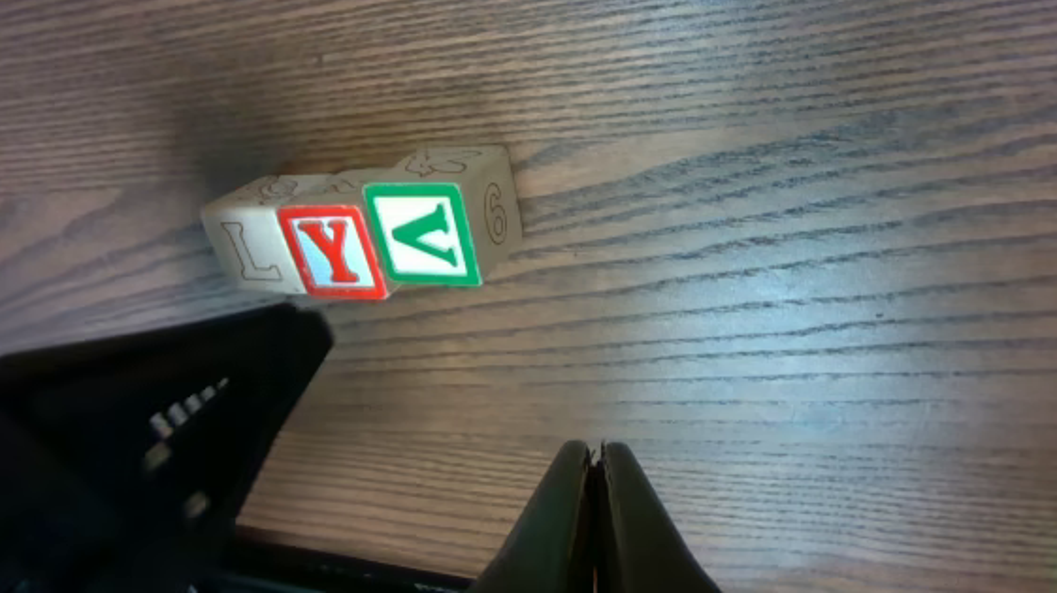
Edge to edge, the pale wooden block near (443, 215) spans 4 cm.
